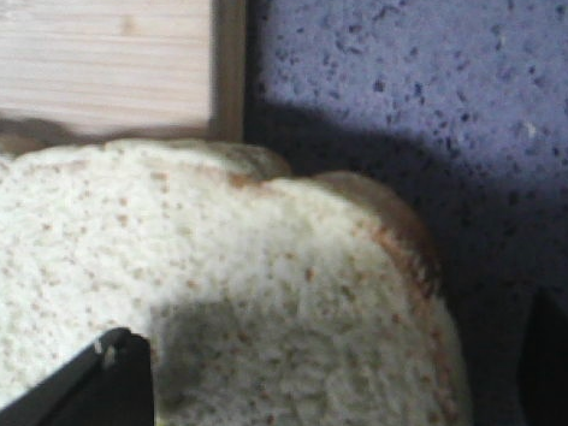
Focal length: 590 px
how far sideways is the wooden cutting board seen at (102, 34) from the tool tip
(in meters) left 0.06m
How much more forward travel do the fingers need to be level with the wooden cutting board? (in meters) approx. 0.05m
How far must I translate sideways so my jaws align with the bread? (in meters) left 0.01m
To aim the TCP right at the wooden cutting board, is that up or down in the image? up
